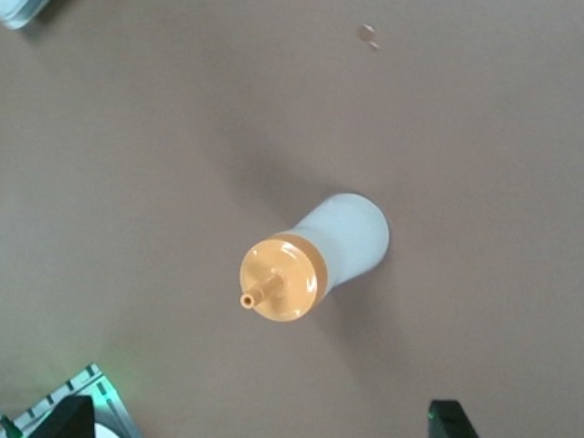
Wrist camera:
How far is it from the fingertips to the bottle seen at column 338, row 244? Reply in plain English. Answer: The distance separating the bottle seen at column 338, row 244 from the fingertips is 0.240 m.
